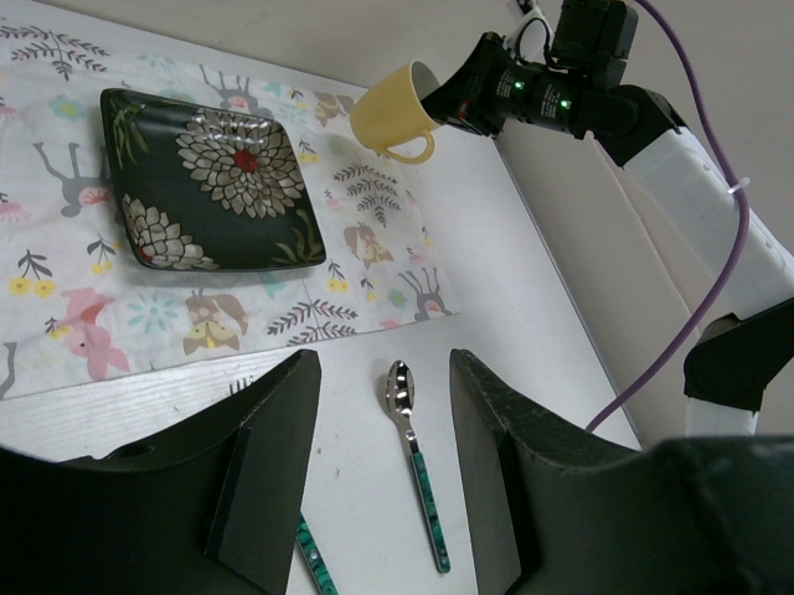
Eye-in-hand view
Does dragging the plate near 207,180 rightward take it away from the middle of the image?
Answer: no
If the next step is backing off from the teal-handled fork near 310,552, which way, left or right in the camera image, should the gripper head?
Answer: right
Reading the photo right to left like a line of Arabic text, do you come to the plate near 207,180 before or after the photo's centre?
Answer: after
